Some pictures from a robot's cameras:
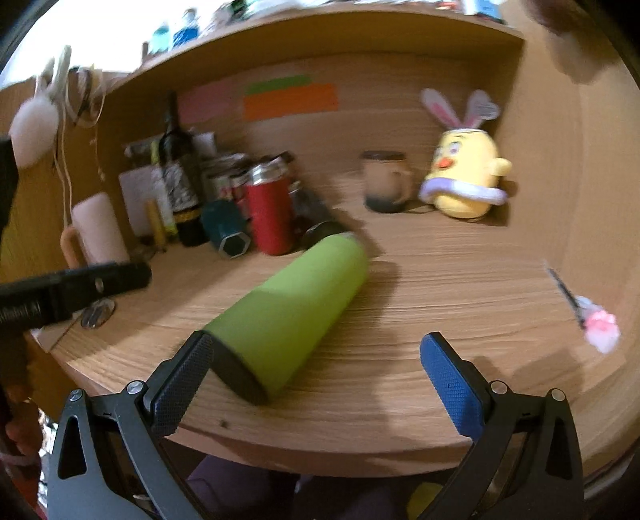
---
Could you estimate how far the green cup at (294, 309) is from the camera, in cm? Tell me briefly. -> I'd estimate 16.7 centimetres.
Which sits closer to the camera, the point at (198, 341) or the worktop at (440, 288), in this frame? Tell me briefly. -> The point at (198, 341) sits closer.
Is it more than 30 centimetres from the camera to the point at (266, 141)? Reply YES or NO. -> YES
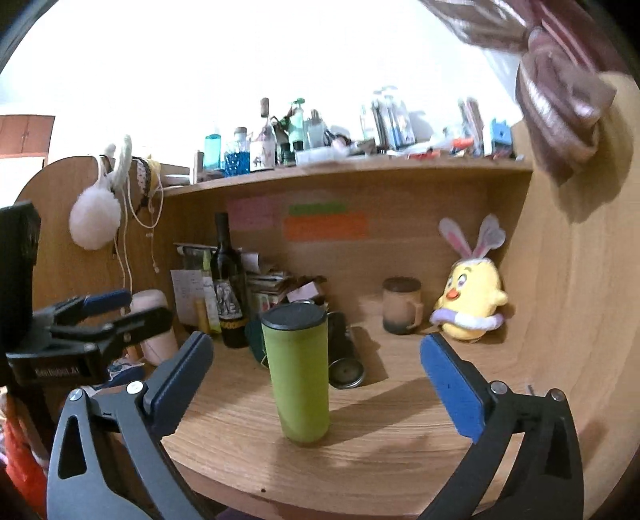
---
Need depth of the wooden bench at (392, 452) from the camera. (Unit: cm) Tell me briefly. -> The depth is 22.8 centimetres.
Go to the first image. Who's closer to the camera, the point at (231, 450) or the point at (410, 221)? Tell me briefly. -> The point at (231, 450) is in front.
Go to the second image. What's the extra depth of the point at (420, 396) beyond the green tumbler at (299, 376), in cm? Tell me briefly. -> Around 9.9 centimetres, I think.
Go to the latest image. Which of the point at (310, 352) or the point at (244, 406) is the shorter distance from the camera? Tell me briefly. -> Should be the point at (310, 352).
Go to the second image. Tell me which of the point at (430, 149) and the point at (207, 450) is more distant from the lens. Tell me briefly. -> The point at (430, 149) is the farther one.
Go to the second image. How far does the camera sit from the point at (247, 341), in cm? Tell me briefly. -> Close to 52.3 centimetres.
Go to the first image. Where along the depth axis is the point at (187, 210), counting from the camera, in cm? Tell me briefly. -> The depth is 39.1 centimetres.
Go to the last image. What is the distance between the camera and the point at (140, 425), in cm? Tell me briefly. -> It's about 4.7 centimetres away.
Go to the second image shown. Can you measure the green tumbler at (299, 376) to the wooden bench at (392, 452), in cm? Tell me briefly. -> I get 16.4 centimetres.
